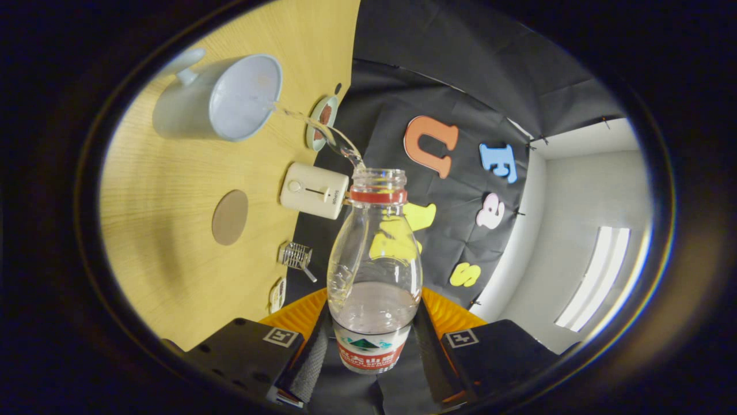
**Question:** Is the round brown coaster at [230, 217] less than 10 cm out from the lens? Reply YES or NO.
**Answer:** NO

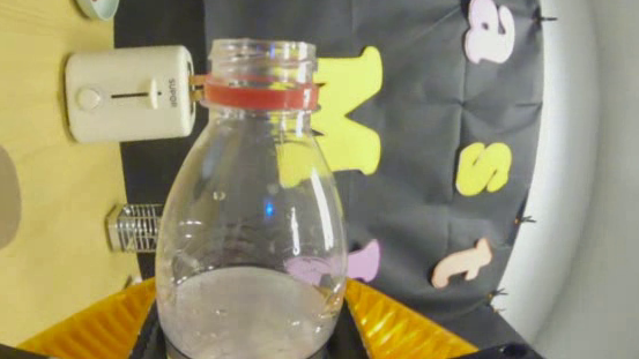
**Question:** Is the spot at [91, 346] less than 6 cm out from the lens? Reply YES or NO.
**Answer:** NO

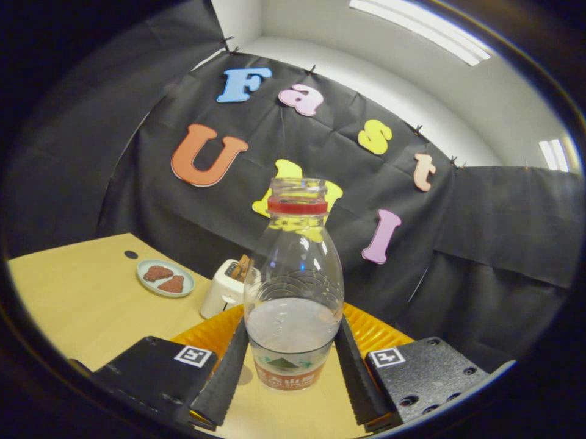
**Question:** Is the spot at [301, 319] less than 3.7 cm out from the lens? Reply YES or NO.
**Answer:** NO

